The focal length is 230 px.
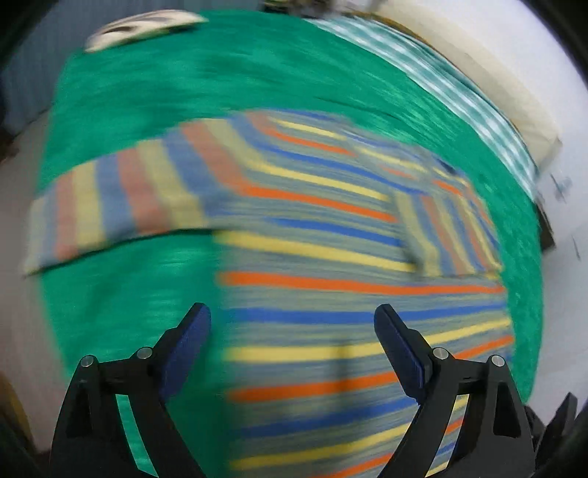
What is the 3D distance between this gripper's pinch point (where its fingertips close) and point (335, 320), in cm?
4.0

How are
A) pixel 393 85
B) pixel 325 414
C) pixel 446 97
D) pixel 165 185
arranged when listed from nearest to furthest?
1. pixel 325 414
2. pixel 165 185
3. pixel 393 85
4. pixel 446 97

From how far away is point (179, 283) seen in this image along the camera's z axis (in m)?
0.14

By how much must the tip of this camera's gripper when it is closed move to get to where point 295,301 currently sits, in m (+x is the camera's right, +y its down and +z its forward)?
(0.003, 0.003, 0.018)

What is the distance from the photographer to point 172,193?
15.3cm

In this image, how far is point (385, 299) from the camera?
0.17 m

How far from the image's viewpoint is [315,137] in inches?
9.24

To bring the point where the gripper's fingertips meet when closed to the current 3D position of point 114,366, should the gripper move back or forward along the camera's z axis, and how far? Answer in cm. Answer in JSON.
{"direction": "back", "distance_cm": 7.6}

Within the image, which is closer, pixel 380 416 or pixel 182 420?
pixel 182 420

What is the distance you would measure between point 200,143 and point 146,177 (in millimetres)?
59

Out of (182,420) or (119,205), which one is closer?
(182,420)

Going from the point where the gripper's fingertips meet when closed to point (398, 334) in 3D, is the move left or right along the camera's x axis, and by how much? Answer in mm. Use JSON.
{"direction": "right", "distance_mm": 45}

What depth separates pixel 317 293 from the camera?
15.5 cm

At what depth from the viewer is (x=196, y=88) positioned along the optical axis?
0.778ft

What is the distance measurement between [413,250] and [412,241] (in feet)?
0.04

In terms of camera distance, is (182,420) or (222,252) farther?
(222,252)

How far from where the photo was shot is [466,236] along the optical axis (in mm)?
244

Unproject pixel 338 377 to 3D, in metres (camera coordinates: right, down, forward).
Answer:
(0.031, 0.090, 0.132)

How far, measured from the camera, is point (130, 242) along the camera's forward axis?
135 millimetres

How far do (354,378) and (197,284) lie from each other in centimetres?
12.5

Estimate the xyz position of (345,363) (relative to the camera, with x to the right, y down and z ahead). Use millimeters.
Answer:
(37, 81, 138)

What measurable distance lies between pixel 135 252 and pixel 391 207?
23.4 cm

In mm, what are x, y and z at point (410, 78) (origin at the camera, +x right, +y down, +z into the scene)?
(502, -703, 675)

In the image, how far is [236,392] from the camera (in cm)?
11.4

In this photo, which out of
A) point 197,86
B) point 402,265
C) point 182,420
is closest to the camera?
point 182,420

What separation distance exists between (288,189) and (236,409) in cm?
16.9

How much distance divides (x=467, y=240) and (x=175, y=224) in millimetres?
334
